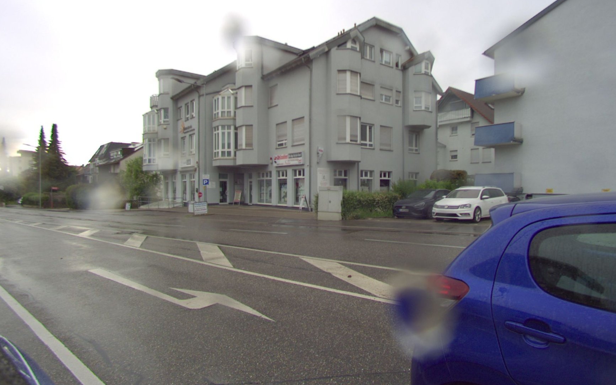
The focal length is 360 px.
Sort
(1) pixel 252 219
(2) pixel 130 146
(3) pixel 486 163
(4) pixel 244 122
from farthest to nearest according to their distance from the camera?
(2) pixel 130 146 > (3) pixel 486 163 > (4) pixel 244 122 > (1) pixel 252 219

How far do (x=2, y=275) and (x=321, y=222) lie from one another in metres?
11.6

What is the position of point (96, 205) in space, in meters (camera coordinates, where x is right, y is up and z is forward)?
(-22.29, -1.32, 37.51)

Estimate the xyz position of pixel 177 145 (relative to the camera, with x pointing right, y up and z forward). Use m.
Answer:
(-12.09, 4.26, 32.76)

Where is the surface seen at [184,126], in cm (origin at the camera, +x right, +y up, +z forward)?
(-1095, 566, 3131)

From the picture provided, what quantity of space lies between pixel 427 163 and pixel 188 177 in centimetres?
2026

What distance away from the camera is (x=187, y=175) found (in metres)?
30.9

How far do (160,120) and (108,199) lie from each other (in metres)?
16.9

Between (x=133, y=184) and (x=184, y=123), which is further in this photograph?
(x=133, y=184)

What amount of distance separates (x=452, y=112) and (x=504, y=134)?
21.3 metres

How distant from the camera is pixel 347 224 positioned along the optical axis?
54.5 ft

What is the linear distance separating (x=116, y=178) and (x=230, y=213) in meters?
32.5

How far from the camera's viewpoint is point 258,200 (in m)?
27.8

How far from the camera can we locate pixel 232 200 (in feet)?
98.3

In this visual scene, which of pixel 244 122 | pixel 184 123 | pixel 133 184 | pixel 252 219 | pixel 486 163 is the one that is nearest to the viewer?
pixel 252 219

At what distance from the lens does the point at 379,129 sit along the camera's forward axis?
2568 cm

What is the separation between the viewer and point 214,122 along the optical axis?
27.9 meters

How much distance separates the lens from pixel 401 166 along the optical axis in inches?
1071

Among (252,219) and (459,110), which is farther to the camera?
(459,110)

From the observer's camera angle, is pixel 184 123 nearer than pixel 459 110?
Yes

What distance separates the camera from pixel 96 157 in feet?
248

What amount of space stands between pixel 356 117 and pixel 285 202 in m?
7.55

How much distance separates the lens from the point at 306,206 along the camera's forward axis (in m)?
22.5
